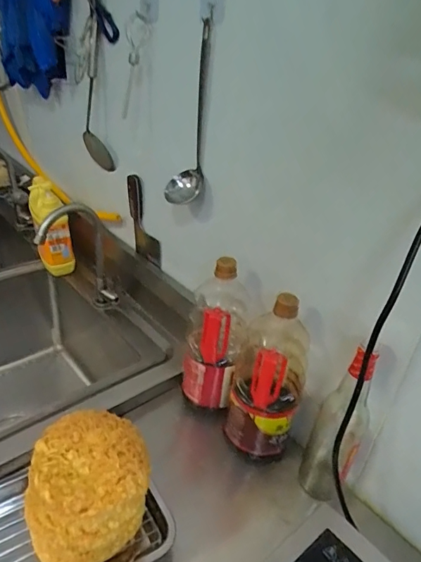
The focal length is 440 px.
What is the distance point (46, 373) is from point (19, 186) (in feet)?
1.98

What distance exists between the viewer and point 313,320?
2.202 feet

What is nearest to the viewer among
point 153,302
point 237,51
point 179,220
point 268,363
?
point 268,363

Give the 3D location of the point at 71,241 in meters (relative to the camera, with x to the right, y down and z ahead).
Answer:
(-0.345, -0.099, 1.091)

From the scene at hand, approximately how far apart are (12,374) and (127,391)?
0.55 meters

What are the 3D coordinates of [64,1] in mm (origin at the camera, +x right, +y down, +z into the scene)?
(-322, -617, 969)

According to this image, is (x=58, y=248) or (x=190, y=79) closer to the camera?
(x=190, y=79)

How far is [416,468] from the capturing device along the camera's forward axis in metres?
0.69

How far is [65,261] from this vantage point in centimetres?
114.5

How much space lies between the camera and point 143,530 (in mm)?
605

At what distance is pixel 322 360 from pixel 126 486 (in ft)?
1.12

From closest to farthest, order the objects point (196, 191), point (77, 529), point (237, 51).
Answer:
point (77, 529)
point (237, 51)
point (196, 191)

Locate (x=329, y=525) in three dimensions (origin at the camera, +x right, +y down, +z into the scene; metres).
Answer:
(0.146, 0.301, 0.541)

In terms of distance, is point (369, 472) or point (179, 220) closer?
point (369, 472)

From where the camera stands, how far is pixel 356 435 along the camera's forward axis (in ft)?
2.06

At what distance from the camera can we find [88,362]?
1.31m

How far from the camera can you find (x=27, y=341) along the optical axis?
1242 millimetres

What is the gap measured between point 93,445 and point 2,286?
0.72 metres

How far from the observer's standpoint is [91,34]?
3.071ft

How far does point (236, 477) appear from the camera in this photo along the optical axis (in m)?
0.80

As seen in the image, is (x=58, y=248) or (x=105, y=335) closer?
(x=58, y=248)

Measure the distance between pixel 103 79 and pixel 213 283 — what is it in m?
0.56

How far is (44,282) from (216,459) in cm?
67.5
